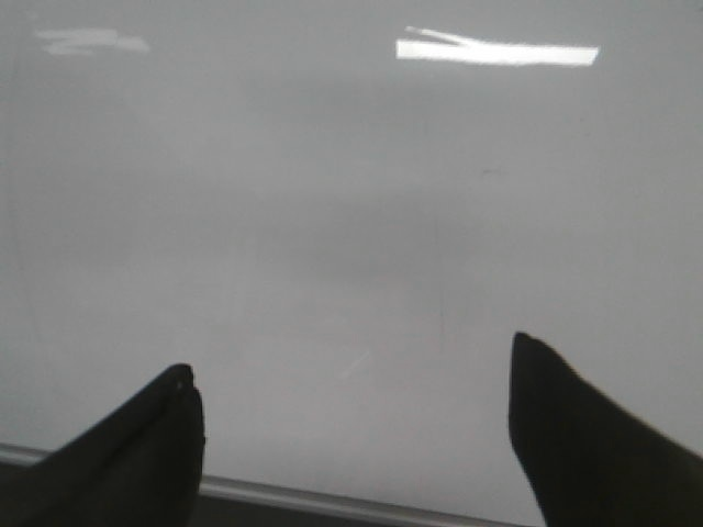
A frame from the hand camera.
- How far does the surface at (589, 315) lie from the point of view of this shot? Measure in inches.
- 13 inches
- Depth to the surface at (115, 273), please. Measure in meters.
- 0.37 meters
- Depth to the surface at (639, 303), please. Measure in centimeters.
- 32 centimeters
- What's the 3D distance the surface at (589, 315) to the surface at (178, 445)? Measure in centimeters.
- 28 centimeters
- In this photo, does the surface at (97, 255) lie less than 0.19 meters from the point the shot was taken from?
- No
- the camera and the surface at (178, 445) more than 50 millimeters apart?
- Yes
